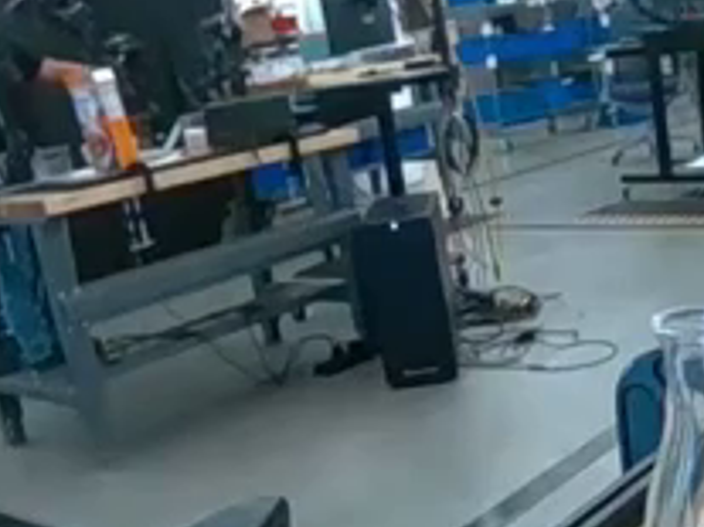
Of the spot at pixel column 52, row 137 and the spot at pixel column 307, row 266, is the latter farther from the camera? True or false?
True
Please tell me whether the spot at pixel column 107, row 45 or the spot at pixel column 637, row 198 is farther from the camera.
The spot at pixel column 637, row 198
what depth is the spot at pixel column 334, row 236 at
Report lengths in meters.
3.89 meters
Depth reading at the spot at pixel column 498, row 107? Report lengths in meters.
5.10 meters
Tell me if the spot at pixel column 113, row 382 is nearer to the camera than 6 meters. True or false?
True
